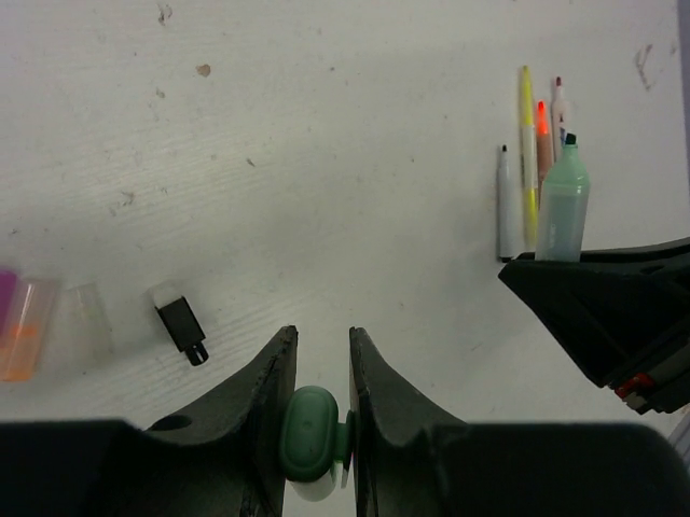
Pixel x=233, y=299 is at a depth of 213 millimeters.
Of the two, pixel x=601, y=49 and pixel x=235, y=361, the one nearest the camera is pixel x=235, y=361.
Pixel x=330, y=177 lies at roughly 238 millimeters from the camera.
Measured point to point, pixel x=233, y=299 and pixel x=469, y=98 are 212 millimeters apart.
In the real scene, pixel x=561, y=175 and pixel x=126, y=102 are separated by 213 millimeters, point to point.
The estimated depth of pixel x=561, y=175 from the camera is 220 millimeters.
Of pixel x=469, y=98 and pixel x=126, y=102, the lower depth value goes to pixel x=126, y=102.
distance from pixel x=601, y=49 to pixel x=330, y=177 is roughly 315 millimeters
